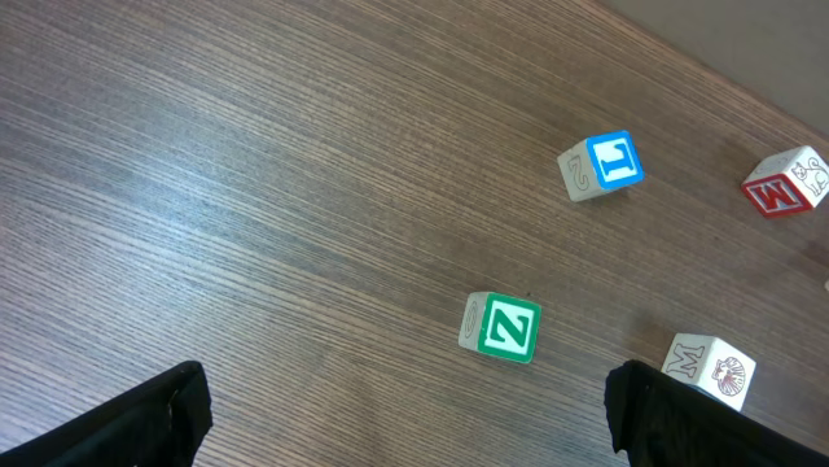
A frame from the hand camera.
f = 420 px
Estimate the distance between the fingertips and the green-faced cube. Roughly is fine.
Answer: 12 cm
